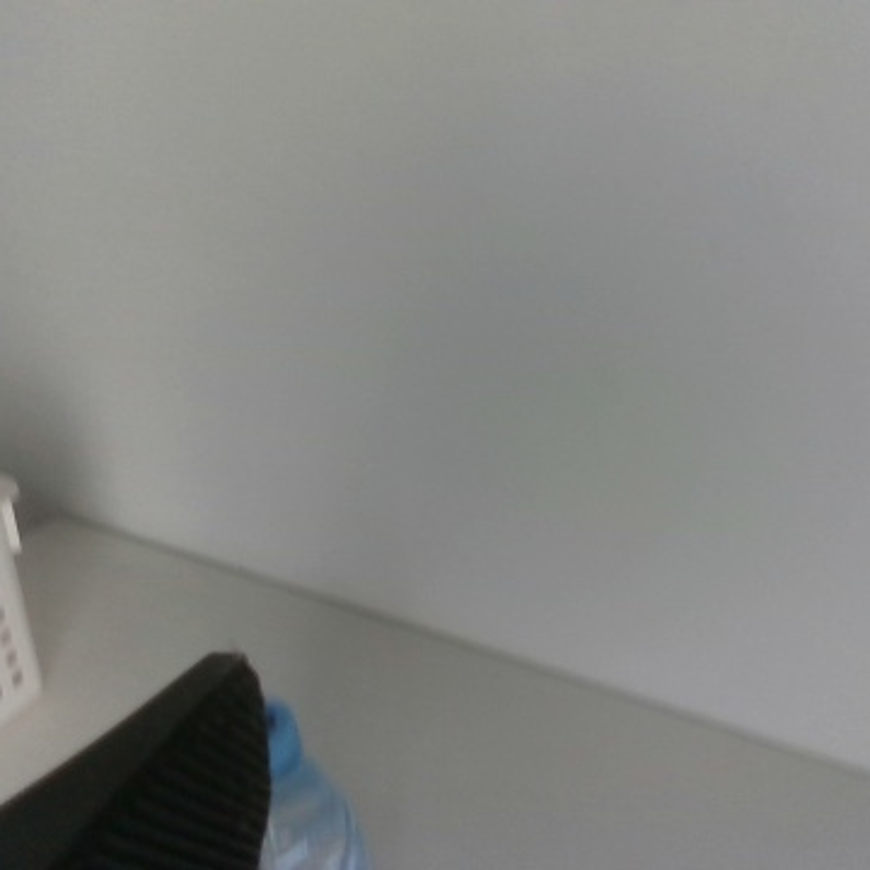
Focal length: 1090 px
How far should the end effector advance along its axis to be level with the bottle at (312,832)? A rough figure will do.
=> 22 centimeters
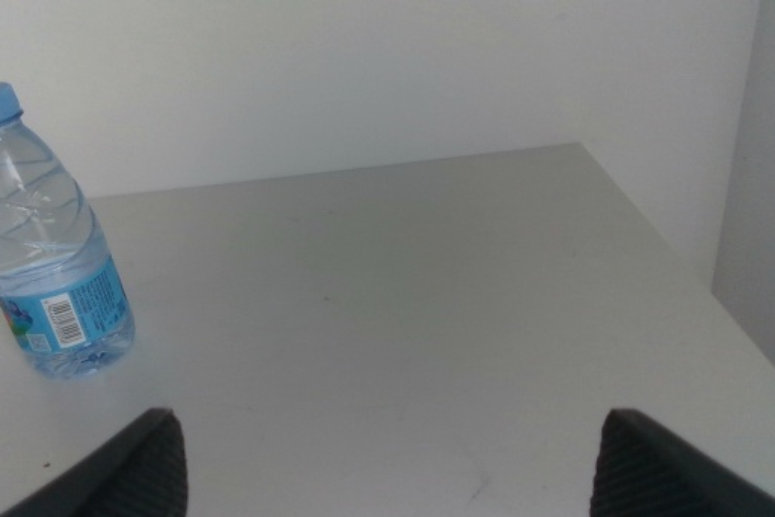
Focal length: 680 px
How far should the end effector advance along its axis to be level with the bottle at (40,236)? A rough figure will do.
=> 24 centimeters
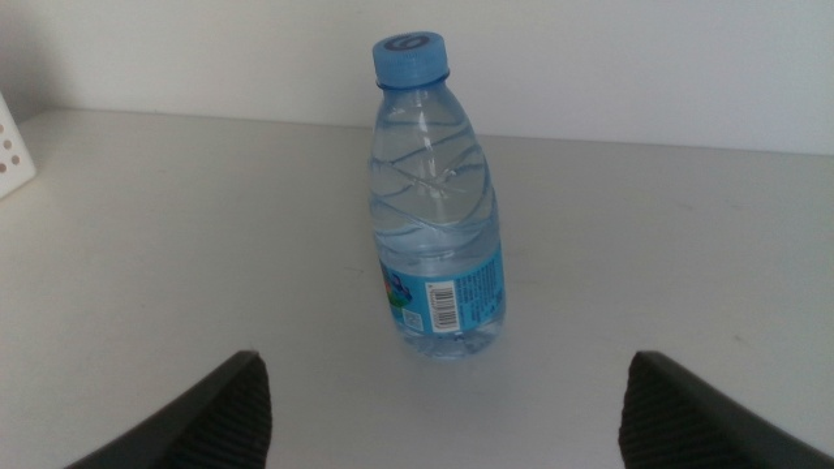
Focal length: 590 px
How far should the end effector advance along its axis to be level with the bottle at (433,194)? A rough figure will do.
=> 15 centimeters
